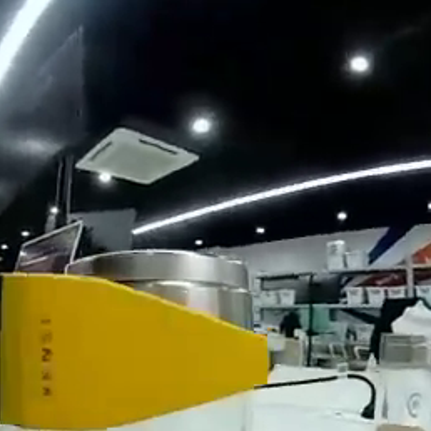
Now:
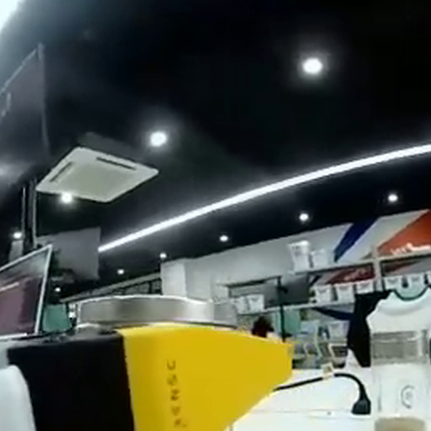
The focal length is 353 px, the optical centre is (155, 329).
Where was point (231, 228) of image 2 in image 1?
[268, 220]
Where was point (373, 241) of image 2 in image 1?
[408, 248]
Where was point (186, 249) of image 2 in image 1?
[221, 238]
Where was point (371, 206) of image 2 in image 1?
[409, 212]
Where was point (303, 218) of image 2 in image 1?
[341, 217]
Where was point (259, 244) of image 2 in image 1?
[295, 240]
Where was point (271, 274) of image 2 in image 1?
[304, 271]
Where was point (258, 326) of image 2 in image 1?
[287, 321]
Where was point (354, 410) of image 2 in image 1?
[364, 413]
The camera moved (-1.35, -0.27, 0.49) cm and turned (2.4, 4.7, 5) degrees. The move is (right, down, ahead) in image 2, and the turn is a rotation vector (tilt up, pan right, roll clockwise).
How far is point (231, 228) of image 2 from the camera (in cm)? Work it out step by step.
Same point in image 1: (268, 220)
Lens distortion: too large to triangulate
Estimated depth ≈ 553.2 cm
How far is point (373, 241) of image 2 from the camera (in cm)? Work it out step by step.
Same point in image 1: (408, 248)
Lens distortion: too large to triangulate
Estimated depth ≈ 447.3 cm
